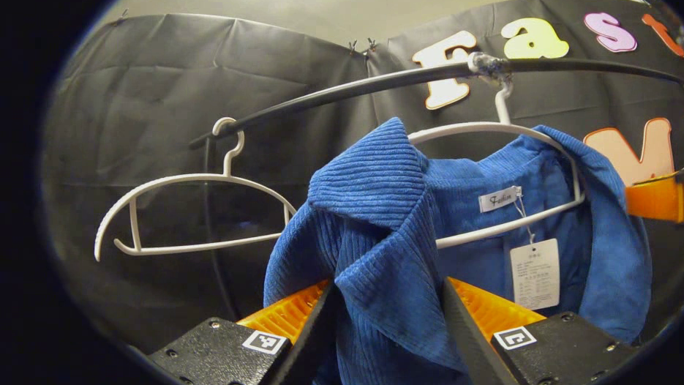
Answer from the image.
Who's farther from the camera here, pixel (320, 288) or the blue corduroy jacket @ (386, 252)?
Pixel (320, 288)

